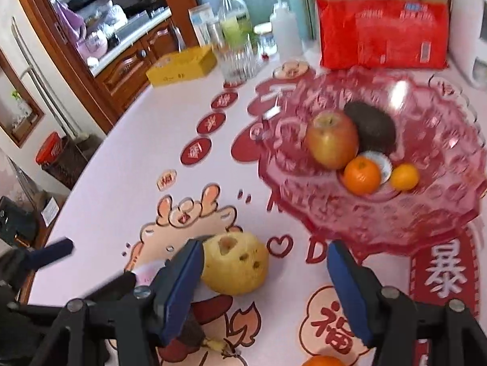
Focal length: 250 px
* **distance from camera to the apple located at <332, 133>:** 10.3 inches
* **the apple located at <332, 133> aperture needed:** 2.7 inches
